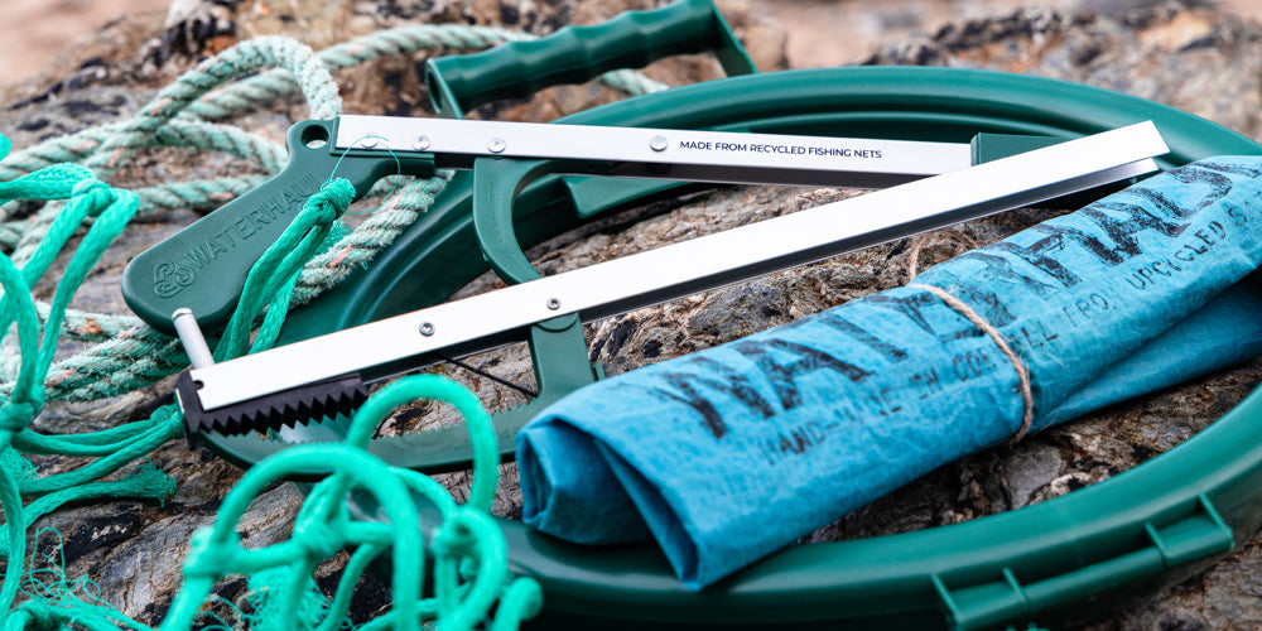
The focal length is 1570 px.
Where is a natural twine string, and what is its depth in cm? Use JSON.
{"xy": [998, 343], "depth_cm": 57.0}
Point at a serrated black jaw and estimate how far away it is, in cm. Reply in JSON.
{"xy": [271, 405], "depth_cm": 58.8}
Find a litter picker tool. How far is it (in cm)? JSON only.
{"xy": [641, 278], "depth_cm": 63.3}
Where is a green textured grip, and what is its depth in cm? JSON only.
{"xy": [249, 230], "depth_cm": 69.1}
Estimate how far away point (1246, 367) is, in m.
0.637
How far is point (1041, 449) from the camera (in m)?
0.619
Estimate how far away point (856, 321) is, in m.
0.573
